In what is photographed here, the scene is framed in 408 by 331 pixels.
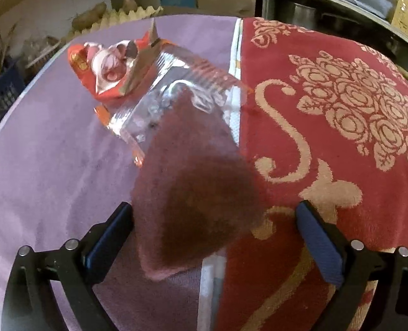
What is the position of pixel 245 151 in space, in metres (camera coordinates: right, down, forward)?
(0.028, -0.009, 0.132)

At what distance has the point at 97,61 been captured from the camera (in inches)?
4.29

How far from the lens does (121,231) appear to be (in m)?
0.096

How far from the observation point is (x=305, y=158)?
126 mm

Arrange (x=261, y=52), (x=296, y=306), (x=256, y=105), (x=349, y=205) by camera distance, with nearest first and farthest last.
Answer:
(x=296, y=306)
(x=349, y=205)
(x=256, y=105)
(x=261, y=52)

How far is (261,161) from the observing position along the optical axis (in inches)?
5.02

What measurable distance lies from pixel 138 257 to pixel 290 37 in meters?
0.312

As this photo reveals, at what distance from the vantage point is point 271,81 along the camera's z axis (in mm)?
172

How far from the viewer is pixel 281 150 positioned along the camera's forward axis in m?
0.131

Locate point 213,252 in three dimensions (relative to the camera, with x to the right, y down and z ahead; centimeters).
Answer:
(0.5, 4.8, 10.1)

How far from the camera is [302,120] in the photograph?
0.475ft

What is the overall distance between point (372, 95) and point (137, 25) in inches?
14.83

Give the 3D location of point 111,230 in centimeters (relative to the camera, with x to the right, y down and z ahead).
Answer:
(-4.5, 3.2, 8.4)

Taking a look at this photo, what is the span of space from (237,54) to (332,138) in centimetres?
14.2

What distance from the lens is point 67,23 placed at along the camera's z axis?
436 mm

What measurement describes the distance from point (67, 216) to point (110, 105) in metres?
0.085

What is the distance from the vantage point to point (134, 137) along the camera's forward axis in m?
0.107

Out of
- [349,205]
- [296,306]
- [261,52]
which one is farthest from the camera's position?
[261,52]

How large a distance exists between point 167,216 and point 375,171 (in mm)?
159

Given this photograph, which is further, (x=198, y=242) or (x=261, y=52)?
(x=261, y=52)

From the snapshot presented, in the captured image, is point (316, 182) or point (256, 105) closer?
point (316, 182)

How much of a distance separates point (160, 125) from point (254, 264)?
91 millimetres
